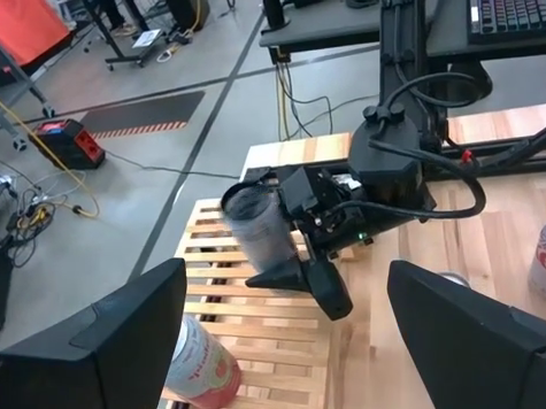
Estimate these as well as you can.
Operator: how far left or right do the fingers have to go to be in line with the tall can @ (256, 223)
Report lengths in cm.
Robot: 0.8 to the left
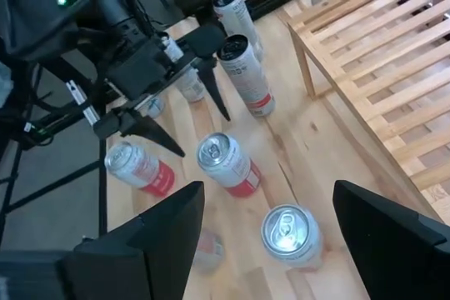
Operator: how far left or right do the fingers have to go to be in line with the tall can @ (292, 237)
Report lengths in cm.
Robot: 3.5 to the right
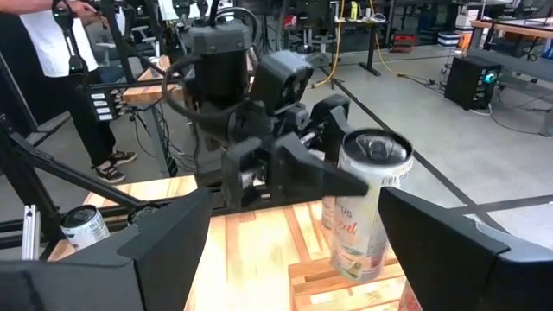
Operator: how far left or right do the fingers have to go to be in line with the can @ (375, 150)
Report lengths in cm.
Robot: 6.9 to the right
